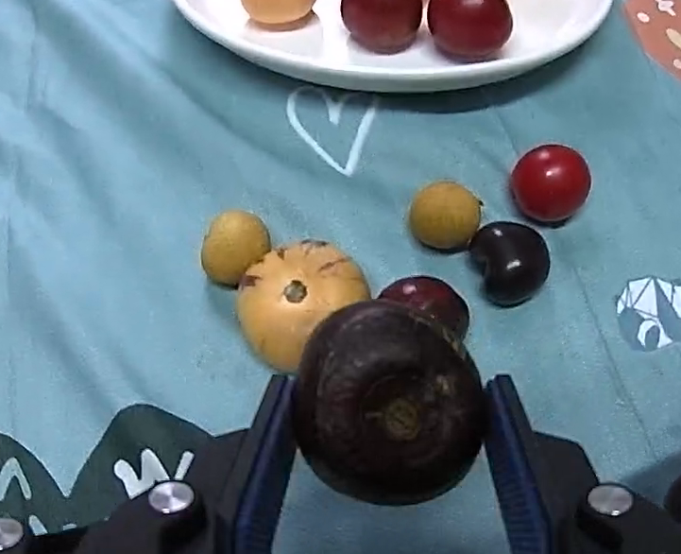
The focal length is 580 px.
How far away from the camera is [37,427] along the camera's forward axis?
0.619 ft

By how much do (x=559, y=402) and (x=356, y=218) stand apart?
0.344ft

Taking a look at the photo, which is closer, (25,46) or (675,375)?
(675,375)

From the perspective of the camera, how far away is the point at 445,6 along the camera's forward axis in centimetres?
23.7

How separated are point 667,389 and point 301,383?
0.156 meters

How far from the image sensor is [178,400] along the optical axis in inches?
7.75

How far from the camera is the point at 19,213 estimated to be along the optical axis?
0.760 ft

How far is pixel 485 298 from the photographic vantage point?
0.215 meters

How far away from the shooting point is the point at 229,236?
206mm

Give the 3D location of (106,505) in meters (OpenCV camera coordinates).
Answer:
(-0.081, 0.079, 0.177)

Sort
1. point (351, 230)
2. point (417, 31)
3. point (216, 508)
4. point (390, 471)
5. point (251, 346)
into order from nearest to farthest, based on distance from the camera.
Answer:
point (216, 508) → point (390, 471) → point (251, 346) → point (351, 230) → point (417, 31)

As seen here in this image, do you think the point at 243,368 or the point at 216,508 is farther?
the point at 243,368

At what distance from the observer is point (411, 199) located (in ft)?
0.764

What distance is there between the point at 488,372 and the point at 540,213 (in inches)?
2.63

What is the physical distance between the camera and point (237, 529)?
7.8 centimetres

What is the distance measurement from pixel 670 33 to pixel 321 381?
308mm

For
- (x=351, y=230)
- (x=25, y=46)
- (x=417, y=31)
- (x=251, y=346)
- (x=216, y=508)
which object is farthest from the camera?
(x=25, y=46)

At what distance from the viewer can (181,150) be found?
0.802 feet

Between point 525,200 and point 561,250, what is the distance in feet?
0.084

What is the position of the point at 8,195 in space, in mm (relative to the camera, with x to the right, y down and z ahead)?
(-155, -35, 236)

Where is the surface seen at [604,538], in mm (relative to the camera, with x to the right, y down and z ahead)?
(36, 38, 70)

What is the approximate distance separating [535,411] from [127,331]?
151 millimetres

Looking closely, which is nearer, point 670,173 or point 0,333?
point 0,333
